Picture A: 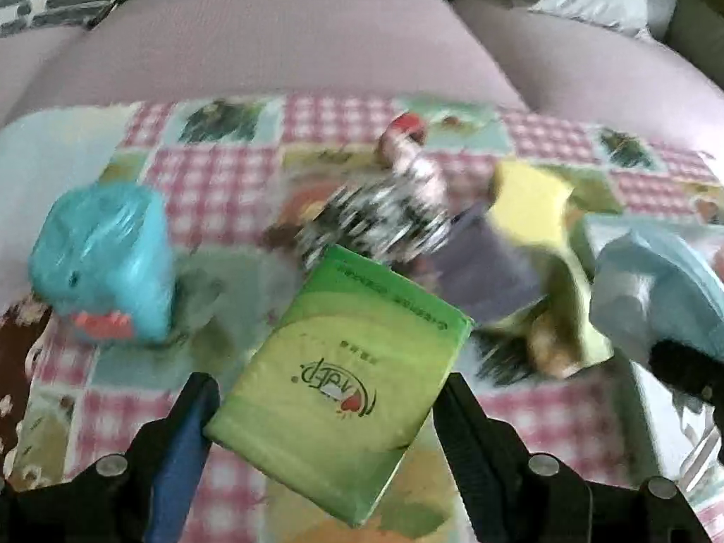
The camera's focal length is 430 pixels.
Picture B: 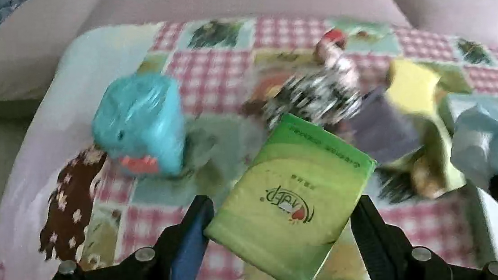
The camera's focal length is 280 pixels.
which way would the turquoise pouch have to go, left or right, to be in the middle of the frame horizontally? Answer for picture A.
right
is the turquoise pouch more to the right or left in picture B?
left
